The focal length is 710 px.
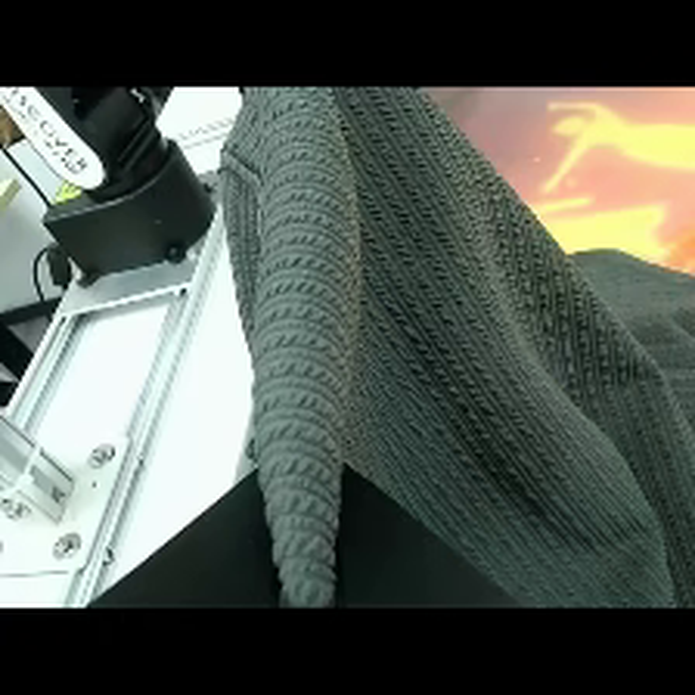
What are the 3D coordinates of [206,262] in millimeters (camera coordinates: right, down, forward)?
(-90, -116, 666)

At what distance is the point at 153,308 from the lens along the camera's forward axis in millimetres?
657

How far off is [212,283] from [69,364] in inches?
5.98

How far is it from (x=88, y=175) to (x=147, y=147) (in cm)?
6.7

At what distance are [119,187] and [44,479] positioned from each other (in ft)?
0.92

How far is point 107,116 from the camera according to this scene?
0.62 meters

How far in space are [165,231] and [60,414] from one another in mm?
199

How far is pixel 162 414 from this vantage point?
55.7 centimetres

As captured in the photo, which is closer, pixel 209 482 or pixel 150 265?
pixel 209 482

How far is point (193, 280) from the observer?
0.65 metres

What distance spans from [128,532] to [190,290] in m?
0.24

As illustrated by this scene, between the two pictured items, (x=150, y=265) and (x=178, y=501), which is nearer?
(x=178, y=501)

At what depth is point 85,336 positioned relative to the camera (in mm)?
677

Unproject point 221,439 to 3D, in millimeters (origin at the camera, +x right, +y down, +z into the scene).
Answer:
(-58, 38, 512)

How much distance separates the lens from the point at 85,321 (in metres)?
0.70

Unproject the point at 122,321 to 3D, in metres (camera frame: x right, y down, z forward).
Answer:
(-0.168, -0.061, 0.666)

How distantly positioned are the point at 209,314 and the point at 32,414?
0.18 metres

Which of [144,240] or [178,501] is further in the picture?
[144,240]

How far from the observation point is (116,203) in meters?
0.65

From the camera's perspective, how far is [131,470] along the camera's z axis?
0.53 m

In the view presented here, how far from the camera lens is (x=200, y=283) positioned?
64.6cm
